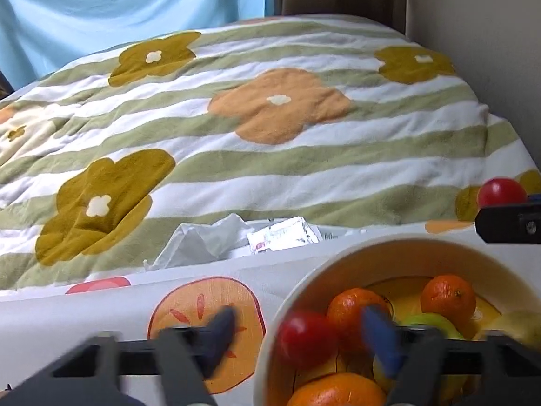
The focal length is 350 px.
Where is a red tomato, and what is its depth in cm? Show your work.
Position in the image: (306, 337)
Edges: (279, 350), (335, 329)
Apparent size = sqrt((335 - 279)**2 + (350 - 329)**2) = 60 px
Real size ~ 3.2 cm
Distance from the camera = focal length * real size / apparent size = 350 * 3.2 / 60 = 18.7 cm
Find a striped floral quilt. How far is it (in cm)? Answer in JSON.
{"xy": [260, 135], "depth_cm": 61.5}
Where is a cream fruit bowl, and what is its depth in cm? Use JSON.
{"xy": [404, 245], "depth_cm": 21.9}
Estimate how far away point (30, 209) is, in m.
0.542
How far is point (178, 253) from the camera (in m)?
0.360
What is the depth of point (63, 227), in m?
0.517
